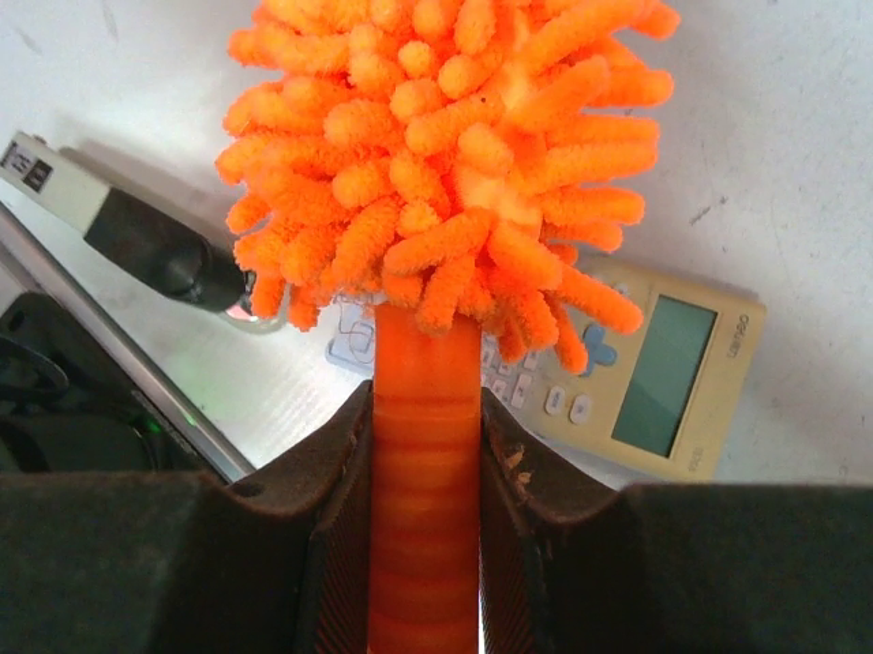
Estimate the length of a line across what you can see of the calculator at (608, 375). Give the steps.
Real span ≈ 7.7 cm
Opposite edges: (585, 450), (644, 266)
Span in the image = √((644 - 585)² + (450 - 266)²) = 193 px
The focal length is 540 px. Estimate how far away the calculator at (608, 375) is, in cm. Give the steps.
Depth = focal length × real span / span in the image = 540 × 7.7 / 193 = 21.5 cm
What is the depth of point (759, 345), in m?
0.217
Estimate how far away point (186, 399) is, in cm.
26.0
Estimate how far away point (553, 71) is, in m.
0.101
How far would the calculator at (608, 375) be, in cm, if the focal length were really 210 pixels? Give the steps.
Depth = focal length × real span / span in the image = 210 × 7.7 / 193 = 8.4 cm
